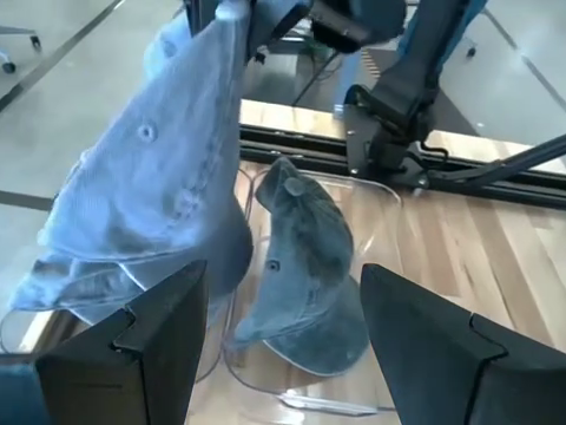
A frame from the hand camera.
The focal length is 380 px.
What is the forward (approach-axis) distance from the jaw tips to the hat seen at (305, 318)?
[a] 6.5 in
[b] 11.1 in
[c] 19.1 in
a
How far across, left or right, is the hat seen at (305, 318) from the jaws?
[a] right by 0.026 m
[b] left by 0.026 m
a
